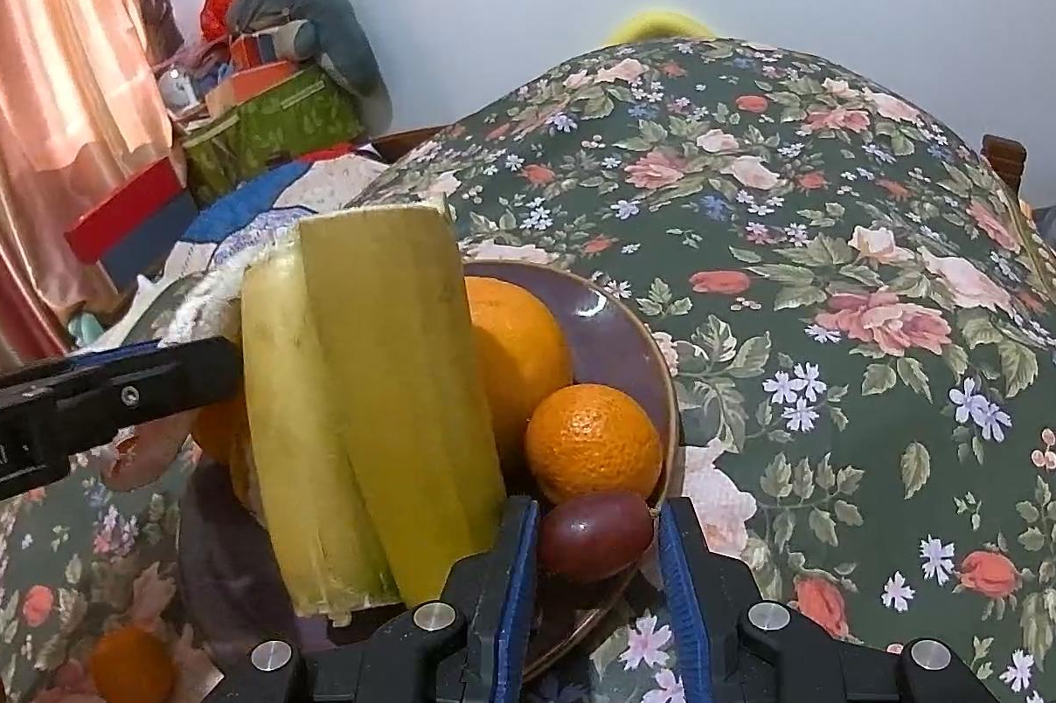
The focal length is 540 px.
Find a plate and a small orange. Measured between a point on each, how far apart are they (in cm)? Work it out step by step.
Plate: pixel (232, 588), depth ≈ 14.8 cm
Small orange: pixel (592, 437), depth ≈ 12.9 cm
Difference in the image plane ≈ 13.8 cm
Depth difference = 14.8 - 12.9 = 1.9 cm
Straight-line distance = √(difference in the image plane² + depth difference²) = √(13.8² + 1.9²) = 13.9 cm
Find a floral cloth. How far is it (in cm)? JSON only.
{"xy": [913, 425], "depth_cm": 15.9}
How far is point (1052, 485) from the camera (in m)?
0.139
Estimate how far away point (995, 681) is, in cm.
10.6
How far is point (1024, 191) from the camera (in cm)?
105.7
